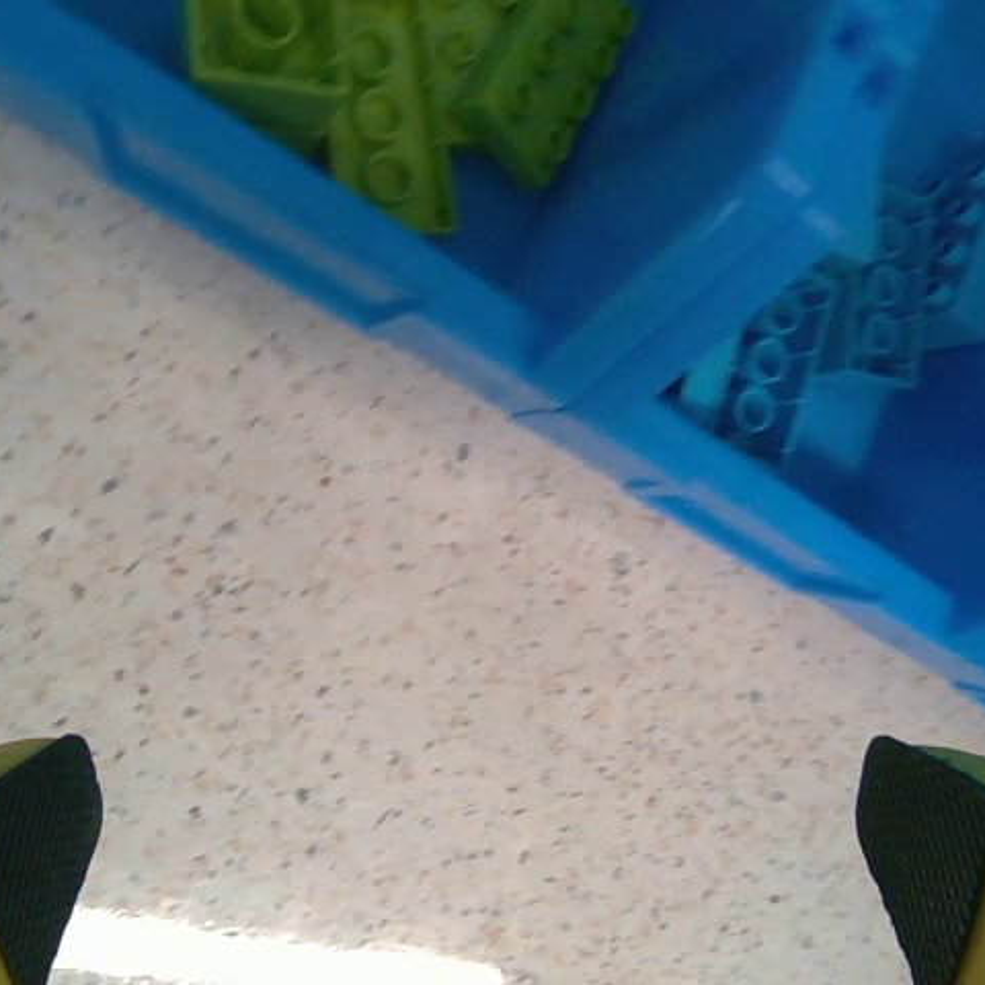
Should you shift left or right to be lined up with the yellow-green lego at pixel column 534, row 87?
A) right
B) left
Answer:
A
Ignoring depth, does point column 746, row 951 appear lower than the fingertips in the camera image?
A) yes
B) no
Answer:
A
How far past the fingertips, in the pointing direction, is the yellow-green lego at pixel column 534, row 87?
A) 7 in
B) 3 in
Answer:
A
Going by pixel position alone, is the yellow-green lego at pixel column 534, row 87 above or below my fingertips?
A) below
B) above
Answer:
B
